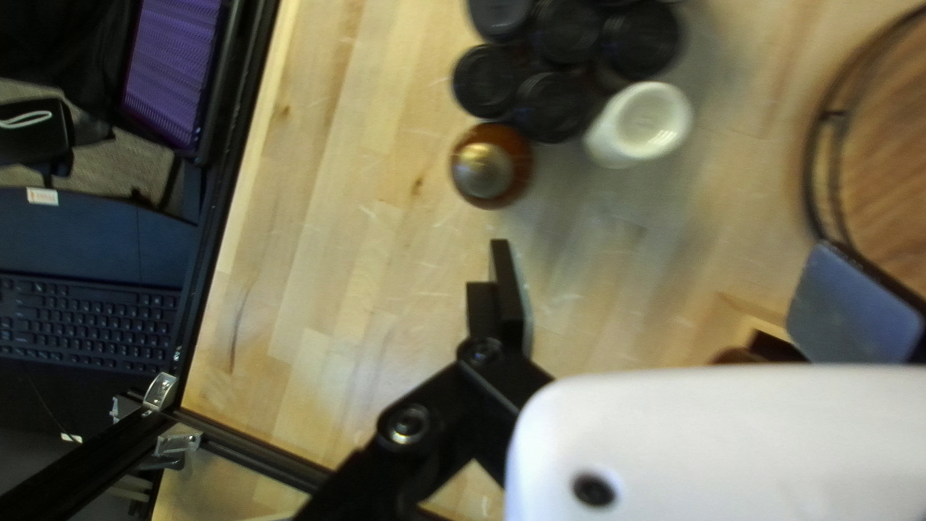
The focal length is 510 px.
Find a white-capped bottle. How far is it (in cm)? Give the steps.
Location: (638, 126)
Edges: (621, 90), (653, 159)
Span in the image = √((653 - 621)² + (159 - 90)²) = 76 px
Physical span ≈ 4.2 cm
Depth = focal length · physical span / span in the image = 510 · 4.2 / 76 = 28.2 cm
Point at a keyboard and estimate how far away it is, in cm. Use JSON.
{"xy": [87, 323], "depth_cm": 73.4}
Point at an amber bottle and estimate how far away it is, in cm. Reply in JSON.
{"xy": [492, 167], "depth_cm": 27.7}
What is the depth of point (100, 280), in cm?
74.2
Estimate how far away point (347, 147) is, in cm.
44.9
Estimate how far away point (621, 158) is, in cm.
29.3
